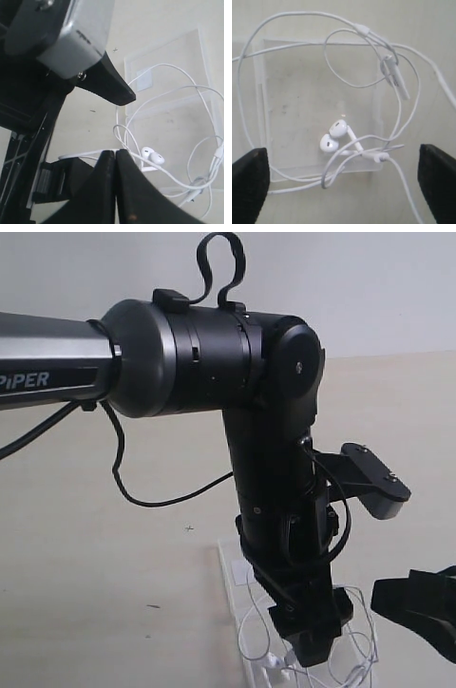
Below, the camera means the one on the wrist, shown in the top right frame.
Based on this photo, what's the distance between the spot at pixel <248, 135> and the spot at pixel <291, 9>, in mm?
approx. 102mm
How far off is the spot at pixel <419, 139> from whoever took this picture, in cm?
approx. 21.9cm
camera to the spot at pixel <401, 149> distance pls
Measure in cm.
approx. 21.8cm
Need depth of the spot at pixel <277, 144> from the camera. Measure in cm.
approx. 19.0cm
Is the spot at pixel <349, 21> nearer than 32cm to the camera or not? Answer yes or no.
yes
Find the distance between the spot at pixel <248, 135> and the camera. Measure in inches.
approx. 7.2in
